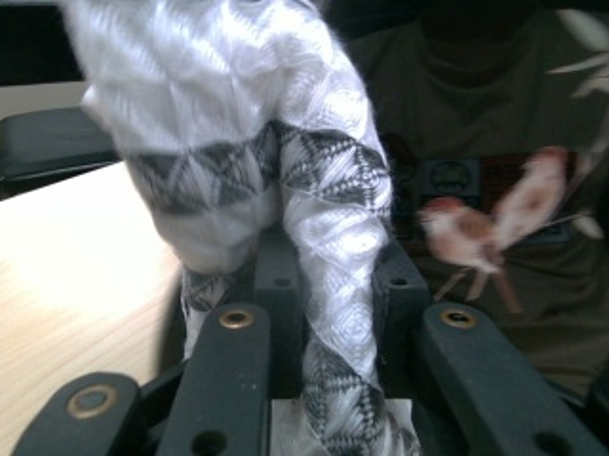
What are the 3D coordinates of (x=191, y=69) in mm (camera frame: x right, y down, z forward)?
(-22, -31, 80)

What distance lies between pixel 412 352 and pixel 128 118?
0.239ft

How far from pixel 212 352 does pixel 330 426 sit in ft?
0.103

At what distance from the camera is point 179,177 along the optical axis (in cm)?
8.9

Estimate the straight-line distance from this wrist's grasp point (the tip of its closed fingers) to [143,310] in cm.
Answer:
23.4

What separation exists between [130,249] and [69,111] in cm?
105.4

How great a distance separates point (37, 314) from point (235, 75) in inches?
11.51

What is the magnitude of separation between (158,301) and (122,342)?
4.4 cm

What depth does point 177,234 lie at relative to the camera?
0.311 ft

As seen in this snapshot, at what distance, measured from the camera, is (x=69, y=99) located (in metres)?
1.264

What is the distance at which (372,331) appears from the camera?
8.2 centimetres

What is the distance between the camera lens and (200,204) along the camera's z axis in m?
0.092

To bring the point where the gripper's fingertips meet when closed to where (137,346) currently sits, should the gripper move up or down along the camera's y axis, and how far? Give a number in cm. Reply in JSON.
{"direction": "down", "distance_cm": 7.4}

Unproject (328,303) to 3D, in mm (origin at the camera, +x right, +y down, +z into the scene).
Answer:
(5, 15, 82)

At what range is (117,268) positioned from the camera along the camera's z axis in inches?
13.30

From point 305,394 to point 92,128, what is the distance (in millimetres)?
1215

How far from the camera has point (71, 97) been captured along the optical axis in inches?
49.85

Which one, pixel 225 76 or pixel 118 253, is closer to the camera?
pixel 225 76

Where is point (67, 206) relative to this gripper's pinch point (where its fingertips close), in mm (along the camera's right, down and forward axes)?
(-244, -30, 292)

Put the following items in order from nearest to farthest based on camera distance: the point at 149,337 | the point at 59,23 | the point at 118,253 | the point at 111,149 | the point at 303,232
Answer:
1. the point at 303,232
2. the point at 149,337
3. the point at 118,253
4. the point at 59,23
5. the point at 111,149

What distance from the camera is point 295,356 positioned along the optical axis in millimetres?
79

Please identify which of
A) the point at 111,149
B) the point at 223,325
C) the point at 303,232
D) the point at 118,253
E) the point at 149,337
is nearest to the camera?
the point at 223,325

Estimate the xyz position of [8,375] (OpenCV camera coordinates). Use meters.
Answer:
(-0.188, 0.094, 0.250)

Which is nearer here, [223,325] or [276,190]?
[223,325]

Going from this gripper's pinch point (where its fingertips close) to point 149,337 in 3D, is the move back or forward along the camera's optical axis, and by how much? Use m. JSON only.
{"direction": "forward", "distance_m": 0.172}

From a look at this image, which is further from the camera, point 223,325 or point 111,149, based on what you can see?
point 111,149

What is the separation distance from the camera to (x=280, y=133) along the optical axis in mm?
92
